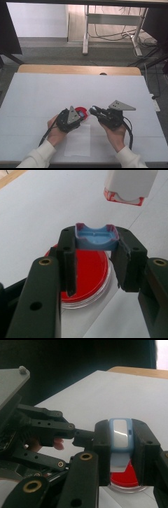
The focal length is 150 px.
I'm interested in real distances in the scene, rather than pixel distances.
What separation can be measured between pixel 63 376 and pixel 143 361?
0.83 m

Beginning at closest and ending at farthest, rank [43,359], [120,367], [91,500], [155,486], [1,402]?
[91,500]
[155,486]
[1,402]
[120,367]
[43,359]

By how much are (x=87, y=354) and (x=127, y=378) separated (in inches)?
38.98

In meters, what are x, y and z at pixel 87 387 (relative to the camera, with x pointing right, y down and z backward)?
(0.015, -0.122, -0.507)

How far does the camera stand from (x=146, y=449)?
70 millimetres

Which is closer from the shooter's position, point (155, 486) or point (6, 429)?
point (155, 486)

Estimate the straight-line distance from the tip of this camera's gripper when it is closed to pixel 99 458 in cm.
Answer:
4.1

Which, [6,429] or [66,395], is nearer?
[6,429]

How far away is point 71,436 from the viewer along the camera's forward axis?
0.18 m

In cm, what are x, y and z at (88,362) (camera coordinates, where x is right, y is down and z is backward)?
(4.6, -55.5, -136.5)

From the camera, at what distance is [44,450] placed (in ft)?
1.06

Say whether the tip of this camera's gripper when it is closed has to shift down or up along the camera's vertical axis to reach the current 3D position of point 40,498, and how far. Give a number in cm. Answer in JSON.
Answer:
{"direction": "down", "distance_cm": 1.9}

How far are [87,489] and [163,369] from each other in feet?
6.15

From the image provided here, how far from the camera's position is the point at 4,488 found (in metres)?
0.28

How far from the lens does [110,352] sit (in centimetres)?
139.4

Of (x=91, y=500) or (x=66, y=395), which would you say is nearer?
(x=91, y=500)

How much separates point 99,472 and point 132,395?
33.7 cm

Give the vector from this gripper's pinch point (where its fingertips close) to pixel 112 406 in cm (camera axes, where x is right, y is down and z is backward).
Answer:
(4.5, -4.9, -25.8)

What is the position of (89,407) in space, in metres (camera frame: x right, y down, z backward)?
(0.017, -0.043, -0.401)

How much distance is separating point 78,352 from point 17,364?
484 millimetres

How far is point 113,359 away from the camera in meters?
1.43

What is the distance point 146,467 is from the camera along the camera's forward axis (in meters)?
0.07

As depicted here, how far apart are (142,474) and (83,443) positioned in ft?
0.36

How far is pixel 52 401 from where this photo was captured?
1.653 ft

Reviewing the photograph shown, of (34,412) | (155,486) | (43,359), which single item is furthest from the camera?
(43,359)

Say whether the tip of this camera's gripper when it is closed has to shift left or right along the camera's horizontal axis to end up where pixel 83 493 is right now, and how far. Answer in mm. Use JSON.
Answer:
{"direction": "left", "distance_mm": 25}

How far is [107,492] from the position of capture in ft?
0.67
